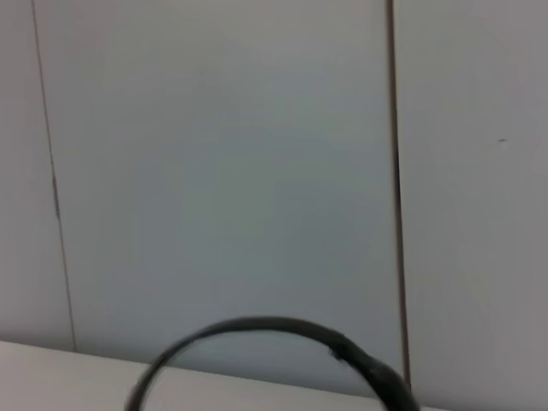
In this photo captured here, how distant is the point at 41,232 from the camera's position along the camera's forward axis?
1.993 feet

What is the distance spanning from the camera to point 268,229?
481mm

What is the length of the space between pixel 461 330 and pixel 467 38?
22.4 cm

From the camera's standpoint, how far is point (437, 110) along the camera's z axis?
0.396 meters

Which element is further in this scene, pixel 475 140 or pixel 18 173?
pixel 18 173

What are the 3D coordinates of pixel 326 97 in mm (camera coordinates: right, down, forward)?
(39, -92, 436)

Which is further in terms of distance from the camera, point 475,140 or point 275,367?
point 275,367

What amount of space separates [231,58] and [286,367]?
0.960 ft

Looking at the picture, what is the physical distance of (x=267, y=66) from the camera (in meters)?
0.456

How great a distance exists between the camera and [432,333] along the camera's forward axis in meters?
0.427

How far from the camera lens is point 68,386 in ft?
1.660

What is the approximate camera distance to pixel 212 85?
482 mm

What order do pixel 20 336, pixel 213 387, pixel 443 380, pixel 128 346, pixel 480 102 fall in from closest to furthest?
pixel 480 102 < pixel 443 380 < pixel 213 387 < pixel 128 346 < pixel 20 336

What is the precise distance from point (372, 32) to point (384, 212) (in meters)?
0.144

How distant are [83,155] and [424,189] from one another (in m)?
0.363

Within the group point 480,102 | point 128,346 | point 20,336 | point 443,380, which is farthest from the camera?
point 20,336

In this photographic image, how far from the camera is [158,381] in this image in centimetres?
50.4

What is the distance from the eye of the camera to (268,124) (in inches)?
18.26

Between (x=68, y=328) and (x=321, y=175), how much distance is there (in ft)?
1.214

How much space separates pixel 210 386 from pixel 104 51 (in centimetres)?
34.7

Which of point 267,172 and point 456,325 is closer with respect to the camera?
point 456,325

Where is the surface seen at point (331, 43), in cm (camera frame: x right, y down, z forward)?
(4.3, -13.4, 42.7)

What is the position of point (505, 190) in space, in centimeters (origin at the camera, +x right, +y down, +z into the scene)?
(16.6, -1.2, 38.5)
